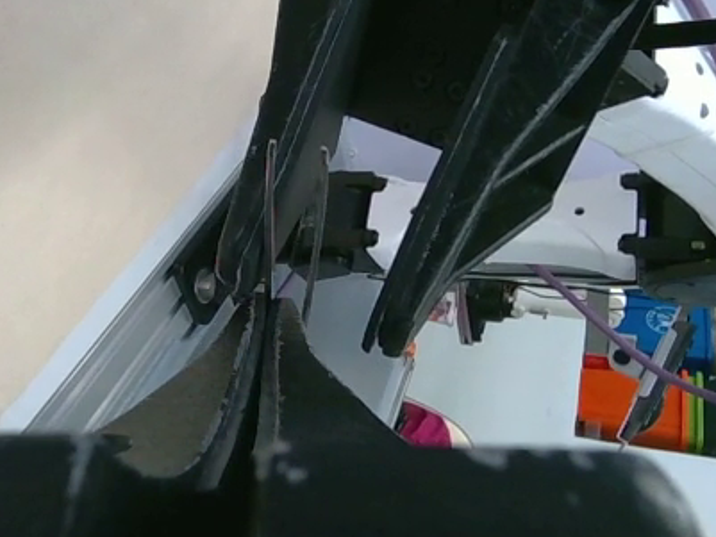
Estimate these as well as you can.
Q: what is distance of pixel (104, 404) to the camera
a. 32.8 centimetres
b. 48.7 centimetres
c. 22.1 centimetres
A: b
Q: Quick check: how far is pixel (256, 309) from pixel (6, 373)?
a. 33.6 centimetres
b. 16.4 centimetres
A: a
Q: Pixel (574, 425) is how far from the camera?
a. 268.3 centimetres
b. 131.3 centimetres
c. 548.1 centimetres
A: a
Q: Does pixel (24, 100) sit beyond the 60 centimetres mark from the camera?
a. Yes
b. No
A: b
